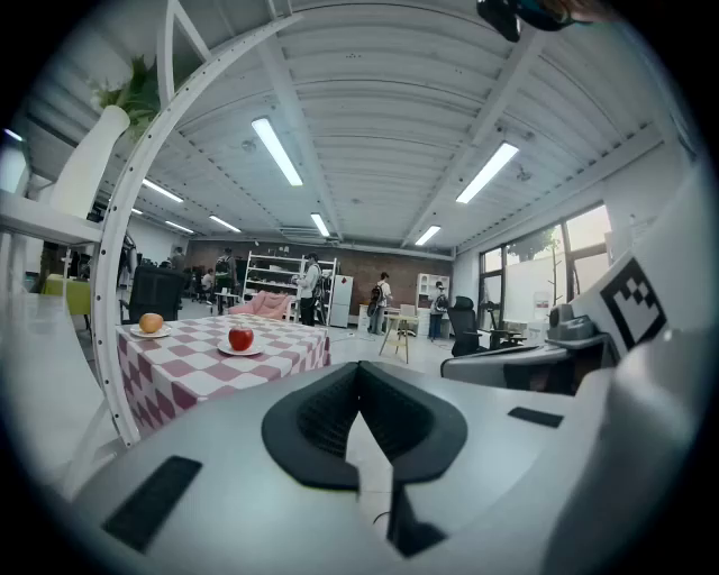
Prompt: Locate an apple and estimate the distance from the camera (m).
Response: 240,336, 0.45 m

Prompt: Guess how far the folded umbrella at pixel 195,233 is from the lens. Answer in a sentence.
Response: I don't see the folded umbrella anywhere in the frame.

